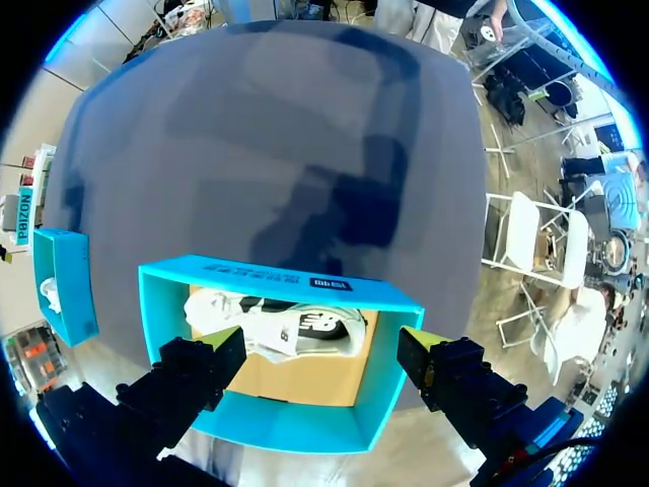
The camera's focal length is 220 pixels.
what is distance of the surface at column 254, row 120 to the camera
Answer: 13.3 inches
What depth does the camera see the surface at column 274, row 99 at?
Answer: 13.2 inches
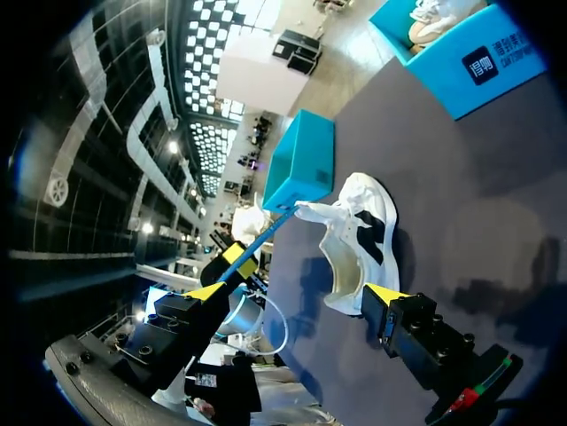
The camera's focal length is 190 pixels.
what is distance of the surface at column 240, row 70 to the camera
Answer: 160.6 inches
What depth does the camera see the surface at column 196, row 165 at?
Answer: 289.6 inches
